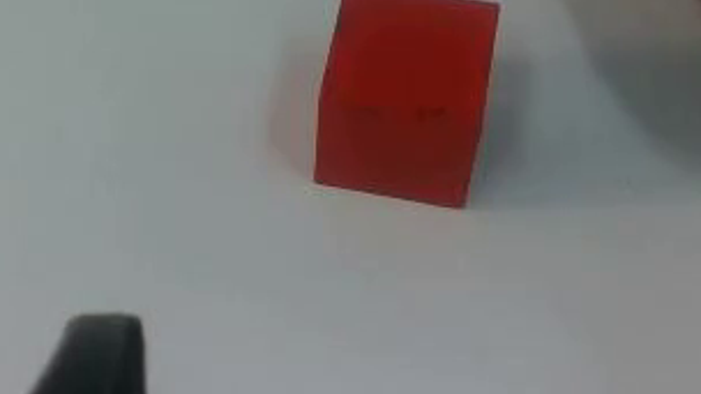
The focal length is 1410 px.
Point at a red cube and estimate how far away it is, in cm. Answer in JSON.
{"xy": [402, 97], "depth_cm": 42.3}
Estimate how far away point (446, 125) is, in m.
0.422
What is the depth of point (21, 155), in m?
0.474
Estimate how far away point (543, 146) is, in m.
0.467
